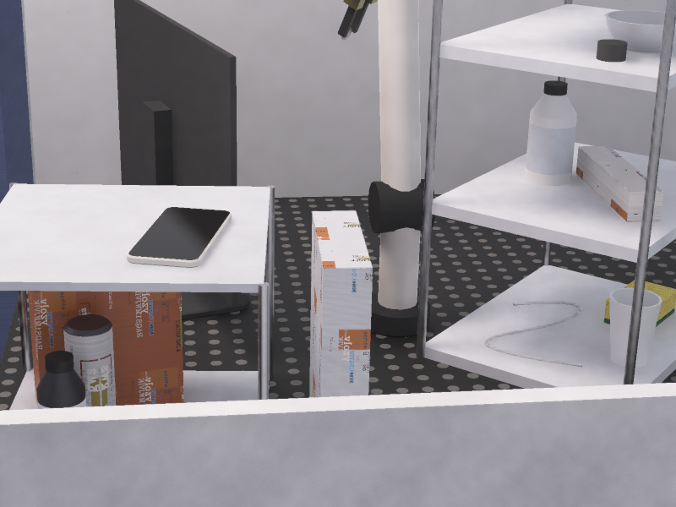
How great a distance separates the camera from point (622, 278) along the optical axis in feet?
6.396

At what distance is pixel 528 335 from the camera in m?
1.706

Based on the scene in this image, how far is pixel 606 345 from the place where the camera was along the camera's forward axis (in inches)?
66.29

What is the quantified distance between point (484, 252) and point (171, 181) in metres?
0.549

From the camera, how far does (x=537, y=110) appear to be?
1651 millimetres

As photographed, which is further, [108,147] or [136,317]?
[108,147]

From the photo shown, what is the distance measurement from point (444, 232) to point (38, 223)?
35.45 inches

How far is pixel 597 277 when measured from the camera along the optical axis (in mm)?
1909

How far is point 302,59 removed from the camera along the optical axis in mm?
2195

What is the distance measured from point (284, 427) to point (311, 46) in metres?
1.413

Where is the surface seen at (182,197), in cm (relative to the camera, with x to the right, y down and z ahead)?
(-18.0, -6.5, 147.3)

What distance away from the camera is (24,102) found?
2.897m

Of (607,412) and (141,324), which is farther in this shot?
(141,324)

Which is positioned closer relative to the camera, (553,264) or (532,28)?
(532,28)

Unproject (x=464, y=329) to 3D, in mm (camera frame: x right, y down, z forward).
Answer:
(172, 103, 1722)

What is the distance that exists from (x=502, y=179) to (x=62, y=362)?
654mm

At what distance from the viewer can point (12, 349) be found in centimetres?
166.9

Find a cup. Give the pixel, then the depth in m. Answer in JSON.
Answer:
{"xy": [623, 321], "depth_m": 1.596}
